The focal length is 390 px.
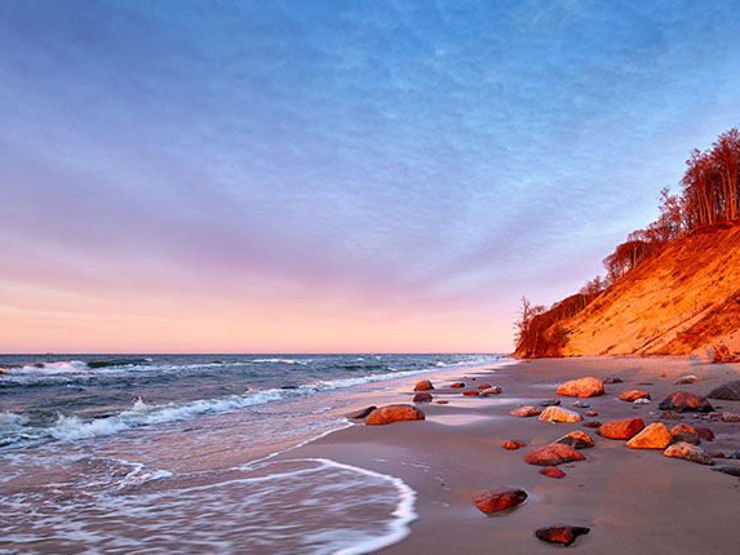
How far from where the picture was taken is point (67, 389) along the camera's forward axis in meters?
22.5

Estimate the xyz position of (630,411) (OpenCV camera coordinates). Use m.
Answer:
(5.37, 2.76, 8.14)

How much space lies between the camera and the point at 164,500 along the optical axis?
462 cm

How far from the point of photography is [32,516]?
4356mm

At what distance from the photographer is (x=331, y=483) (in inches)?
187

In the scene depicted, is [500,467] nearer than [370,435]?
Yes

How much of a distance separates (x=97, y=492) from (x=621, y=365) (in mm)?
20768

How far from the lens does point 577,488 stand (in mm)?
4006

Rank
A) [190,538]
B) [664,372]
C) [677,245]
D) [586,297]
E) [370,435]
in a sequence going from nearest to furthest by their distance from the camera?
[190,538]
[370,435]
[664,372]
[677,245]
[586,297]

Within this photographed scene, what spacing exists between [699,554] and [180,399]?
18306 mm

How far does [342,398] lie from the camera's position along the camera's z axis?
1616cm

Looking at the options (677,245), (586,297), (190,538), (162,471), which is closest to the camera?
(190,538)

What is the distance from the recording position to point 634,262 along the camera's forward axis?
51.2 m

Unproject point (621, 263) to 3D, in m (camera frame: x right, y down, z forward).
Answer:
(35.66, -1.89, 55.98)

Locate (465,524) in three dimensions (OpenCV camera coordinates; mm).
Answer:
(787, 2045, 3250)

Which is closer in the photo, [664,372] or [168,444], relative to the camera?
[168,444]

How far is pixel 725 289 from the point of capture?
22.7 m

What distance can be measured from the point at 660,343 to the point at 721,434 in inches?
845

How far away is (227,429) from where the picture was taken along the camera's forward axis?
10.0m

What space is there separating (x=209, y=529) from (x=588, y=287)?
67.5 meters

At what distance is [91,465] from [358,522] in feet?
19.4

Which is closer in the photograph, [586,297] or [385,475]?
[385,475]

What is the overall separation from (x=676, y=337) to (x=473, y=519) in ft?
81.8
